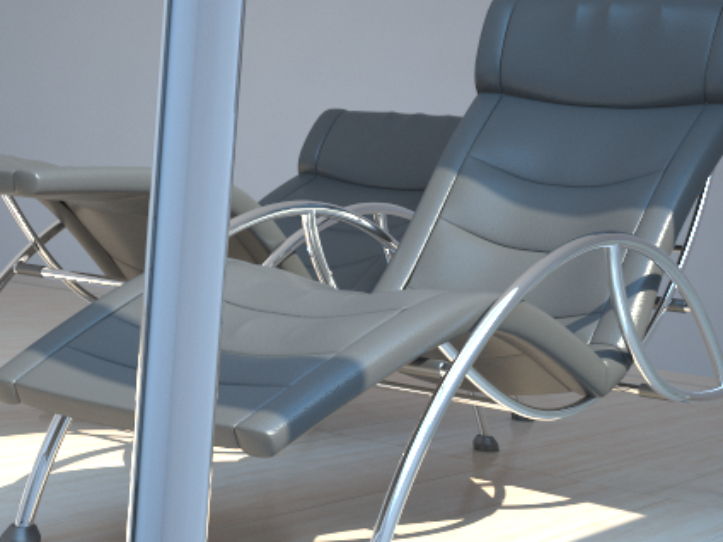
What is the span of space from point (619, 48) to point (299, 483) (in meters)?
1.32

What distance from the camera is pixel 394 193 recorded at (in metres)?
4.70

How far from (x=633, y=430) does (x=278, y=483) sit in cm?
163

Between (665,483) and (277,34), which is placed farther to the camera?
(277,34)

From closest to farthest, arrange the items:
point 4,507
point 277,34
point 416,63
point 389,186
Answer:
point 4,507, point 389,186, point 416,63, point 277,34

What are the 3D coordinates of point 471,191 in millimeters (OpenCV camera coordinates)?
(268, -192, 3676)

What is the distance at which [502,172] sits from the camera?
12.2 ft

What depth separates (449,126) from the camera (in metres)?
4.72

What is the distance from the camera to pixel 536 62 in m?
3.83

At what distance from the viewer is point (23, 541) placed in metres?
2.79

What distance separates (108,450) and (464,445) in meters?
1.04

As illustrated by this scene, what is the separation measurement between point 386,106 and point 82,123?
1.92 m

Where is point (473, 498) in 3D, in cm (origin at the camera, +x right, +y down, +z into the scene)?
(26, 54, 356)

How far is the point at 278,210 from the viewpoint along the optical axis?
10.9ft

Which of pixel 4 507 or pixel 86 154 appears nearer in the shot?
pixel 4 507

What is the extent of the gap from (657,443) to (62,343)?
7.86 feet

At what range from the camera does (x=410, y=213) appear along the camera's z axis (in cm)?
415

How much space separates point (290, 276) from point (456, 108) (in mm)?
3847

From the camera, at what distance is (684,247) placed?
3.47 m

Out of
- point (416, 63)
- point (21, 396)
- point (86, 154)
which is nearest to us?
point (21, 396)

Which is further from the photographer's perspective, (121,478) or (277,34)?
(277,34)

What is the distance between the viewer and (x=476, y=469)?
3929 millimetres

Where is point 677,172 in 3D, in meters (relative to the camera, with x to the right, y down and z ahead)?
(0.72, -0.22, 3.42)
